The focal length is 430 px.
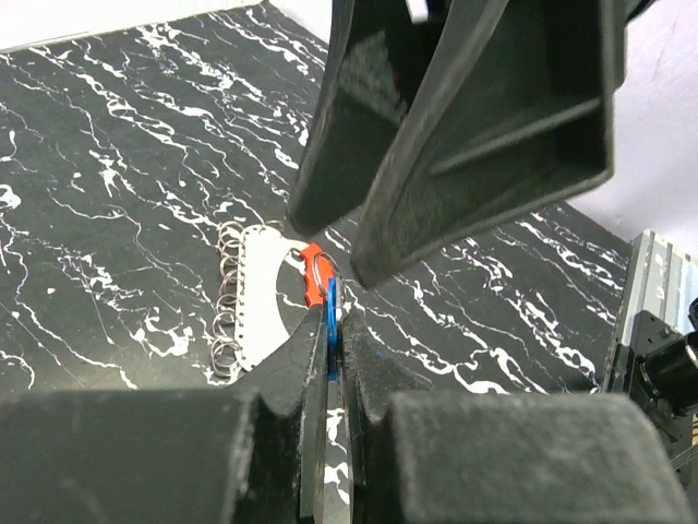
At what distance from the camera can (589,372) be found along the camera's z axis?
1.412ft

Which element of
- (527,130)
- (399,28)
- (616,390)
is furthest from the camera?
(616,390)

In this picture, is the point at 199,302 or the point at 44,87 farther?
the point at 44,87

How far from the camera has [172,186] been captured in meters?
0.413

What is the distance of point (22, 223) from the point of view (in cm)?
34.0

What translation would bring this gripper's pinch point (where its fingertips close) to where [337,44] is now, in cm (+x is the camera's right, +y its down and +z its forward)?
(0.1, -9.7, 0.2)

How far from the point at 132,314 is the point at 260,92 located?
1.172 feet

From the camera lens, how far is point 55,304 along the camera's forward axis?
309 millimetres

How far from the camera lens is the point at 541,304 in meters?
0.472

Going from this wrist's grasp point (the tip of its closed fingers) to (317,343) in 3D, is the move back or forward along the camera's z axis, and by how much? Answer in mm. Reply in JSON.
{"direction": "back", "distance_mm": 41}

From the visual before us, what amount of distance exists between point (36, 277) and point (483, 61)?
34.1 centimetres

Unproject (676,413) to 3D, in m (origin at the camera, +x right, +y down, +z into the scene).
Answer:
(0.333, 0.147, 0.419)

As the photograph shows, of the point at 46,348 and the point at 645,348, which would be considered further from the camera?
the point at 645,348

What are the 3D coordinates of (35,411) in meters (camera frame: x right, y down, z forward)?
(-0.024, 0.011, 0.033)

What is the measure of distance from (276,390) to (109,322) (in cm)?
28.4

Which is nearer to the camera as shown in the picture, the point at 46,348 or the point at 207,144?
the point at 46,348

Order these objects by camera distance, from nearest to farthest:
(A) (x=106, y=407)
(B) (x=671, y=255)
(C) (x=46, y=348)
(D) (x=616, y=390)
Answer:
1. (A) (x=106, y=407)
2. (C) (x=46, y=348)
3. (D) (x=616, y=390)
4. (B) (x=671, y=255)

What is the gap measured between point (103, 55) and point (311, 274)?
0.383 meters

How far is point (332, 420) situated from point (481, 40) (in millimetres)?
281

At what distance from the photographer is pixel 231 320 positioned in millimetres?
345

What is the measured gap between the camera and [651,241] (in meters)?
0.629

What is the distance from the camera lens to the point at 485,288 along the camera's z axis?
0.459 m

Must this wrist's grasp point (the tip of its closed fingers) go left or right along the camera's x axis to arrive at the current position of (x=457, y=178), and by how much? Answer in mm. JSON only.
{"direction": "right", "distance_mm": 36}

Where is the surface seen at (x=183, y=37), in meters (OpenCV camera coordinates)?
(-0.216, -0.312, 0.582)

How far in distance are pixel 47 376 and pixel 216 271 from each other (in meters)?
0.142

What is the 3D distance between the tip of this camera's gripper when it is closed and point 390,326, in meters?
0.248

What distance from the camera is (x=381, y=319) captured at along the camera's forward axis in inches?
15.39
